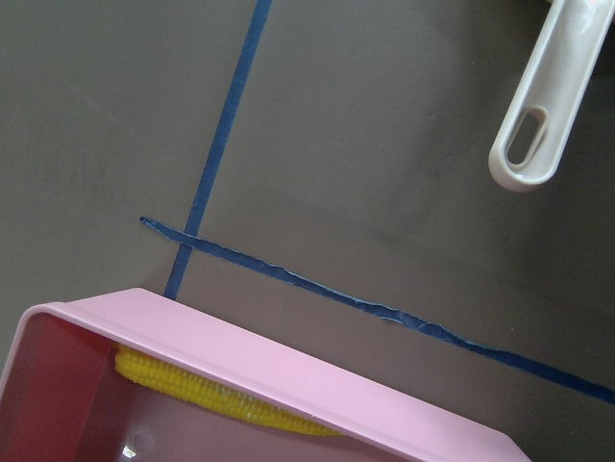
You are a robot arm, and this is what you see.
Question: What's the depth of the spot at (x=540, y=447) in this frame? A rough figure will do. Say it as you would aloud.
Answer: Thirty-one centimetres.

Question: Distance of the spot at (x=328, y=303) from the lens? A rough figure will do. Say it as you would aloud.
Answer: Thirty-two centimetres.

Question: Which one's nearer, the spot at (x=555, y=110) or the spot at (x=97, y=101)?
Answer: The spot at (x=555, y=110).

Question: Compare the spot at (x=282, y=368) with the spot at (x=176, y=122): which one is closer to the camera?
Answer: The spot at (x=282, y=368).

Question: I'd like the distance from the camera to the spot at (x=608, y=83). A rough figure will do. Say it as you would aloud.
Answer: Thirty centimetres.

